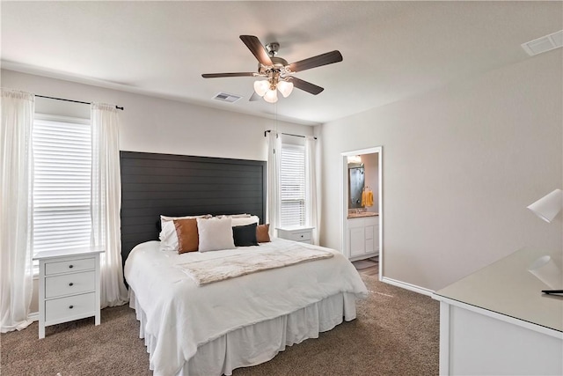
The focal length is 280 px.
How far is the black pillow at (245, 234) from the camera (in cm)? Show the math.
Endpoints: (232, 234), (256, 234)
Physical span ≈ 29.4 cm
Span in pixels = 256 - 232 = 24 px
Depth = focal length · physical span / span in pixels = 280 · 29.4 / 24 = 343.0 cm
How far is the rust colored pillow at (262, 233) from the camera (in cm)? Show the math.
Endpoints: (263, 224), (263, 243)
Physical span ≈ 25.1 cm
Span in pixels = 243 - 224 = 19 px
Depth = focal length · physical span / span in pixels = 280 · 25.1 / 19 = 369.9 cm
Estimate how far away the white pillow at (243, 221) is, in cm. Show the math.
Endpoints: (231, 222), (259, 219)
Physical span ≈ 38.0 cm
Span in pixels = √((259 - 231)² + (222 - 219)²) = 28 px
Depth = focal length · physical span / span in pixels = 280 · 38.0 / 28 = 380.0 cm
